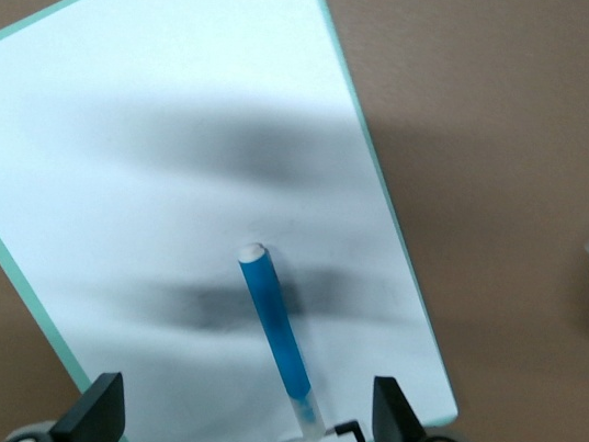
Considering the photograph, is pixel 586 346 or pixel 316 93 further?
pixel 586 346

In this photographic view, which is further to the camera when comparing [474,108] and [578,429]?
[578,429]

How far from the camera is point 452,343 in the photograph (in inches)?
10.36

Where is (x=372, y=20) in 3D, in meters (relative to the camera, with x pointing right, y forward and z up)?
(0.038, 0.213, 0.099)

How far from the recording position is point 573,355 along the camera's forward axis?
10.53 inches

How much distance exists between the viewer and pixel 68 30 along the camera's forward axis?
0.21 metres

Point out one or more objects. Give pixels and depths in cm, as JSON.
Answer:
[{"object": "blue marker", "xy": [275, 335], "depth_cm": 24.2}]

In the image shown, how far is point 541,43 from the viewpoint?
218 millimetres

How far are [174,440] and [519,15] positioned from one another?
0.32 m

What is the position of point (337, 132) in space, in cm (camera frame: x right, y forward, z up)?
(2.2, 22.5, 4.6)

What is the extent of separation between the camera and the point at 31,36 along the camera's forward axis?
209 mm

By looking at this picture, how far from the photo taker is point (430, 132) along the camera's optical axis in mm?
228

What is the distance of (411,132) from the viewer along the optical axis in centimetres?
22.8

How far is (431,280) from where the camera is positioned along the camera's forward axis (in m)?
0.25

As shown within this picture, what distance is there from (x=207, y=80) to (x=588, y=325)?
26.5cm

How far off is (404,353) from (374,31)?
0.604 ft

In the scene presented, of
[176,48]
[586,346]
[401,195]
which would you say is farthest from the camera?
[586,346]

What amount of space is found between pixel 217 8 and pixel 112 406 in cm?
18.2
